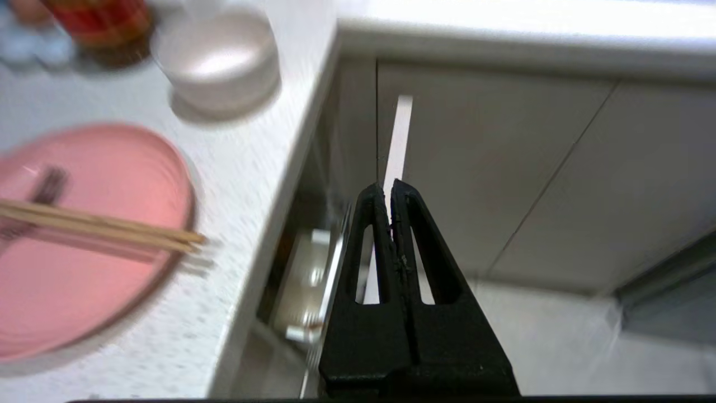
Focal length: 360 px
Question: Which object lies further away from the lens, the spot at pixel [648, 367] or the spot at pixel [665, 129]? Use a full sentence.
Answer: Between the spot at pixel [665, 129] and the spot at pixel [648, 367], the one that lies farther from the camera is the spot at pixel [648, 367].

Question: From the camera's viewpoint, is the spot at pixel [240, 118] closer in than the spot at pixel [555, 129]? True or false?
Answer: true

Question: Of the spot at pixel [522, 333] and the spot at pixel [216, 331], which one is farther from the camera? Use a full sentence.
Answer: Out of the spot at pixel [216, 331] and the spot at pixel [522, 333], the one further from the camera is the spot at pixel [522, 333].

